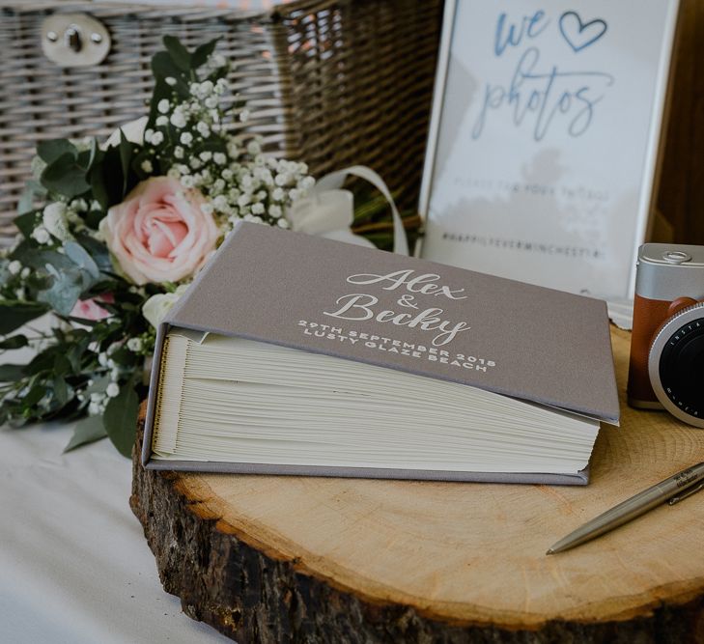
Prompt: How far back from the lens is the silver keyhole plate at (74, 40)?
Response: Around 89.3 cm

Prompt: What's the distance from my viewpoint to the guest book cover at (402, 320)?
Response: Around 62.3 cm

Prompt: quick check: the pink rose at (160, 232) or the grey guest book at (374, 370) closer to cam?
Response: The grey guest book

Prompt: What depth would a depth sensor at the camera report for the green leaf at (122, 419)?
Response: Around 74.4 cm

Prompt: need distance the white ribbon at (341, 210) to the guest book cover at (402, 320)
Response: Around 25.5 cm

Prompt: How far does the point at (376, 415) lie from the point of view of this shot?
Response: Around 61.2 cm

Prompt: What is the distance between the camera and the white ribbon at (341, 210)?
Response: Around 86.3 cm

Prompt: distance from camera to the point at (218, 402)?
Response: Around 61.5 cm

